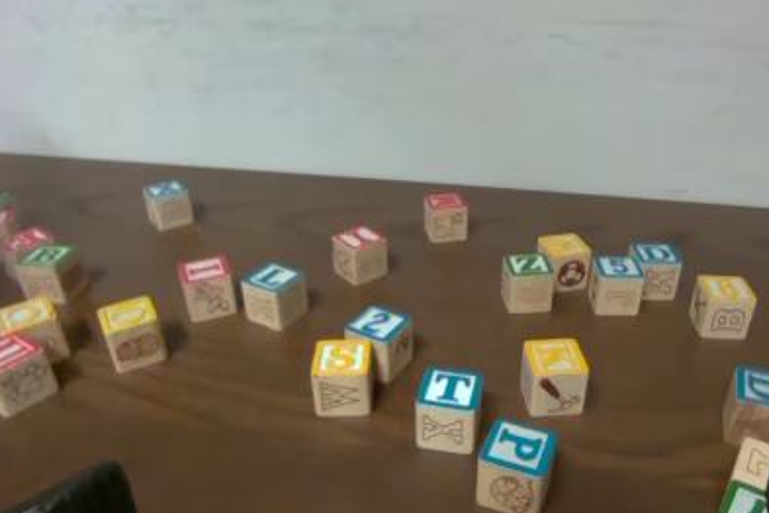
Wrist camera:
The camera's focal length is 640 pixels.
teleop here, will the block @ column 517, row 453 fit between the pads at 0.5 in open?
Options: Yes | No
No
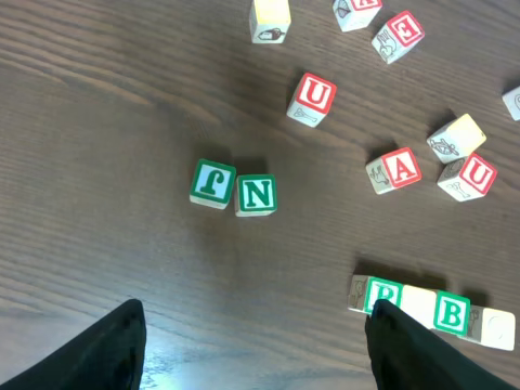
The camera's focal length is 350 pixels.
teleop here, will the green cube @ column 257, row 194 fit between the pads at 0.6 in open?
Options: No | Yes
No
